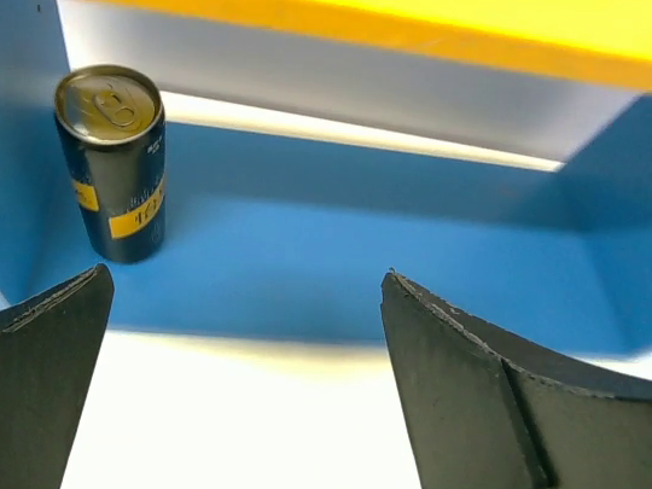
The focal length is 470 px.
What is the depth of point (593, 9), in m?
0.14
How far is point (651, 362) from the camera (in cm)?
41.2
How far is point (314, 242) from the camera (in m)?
0.40
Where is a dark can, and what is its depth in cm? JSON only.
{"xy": [111, 122], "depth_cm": 24.0}
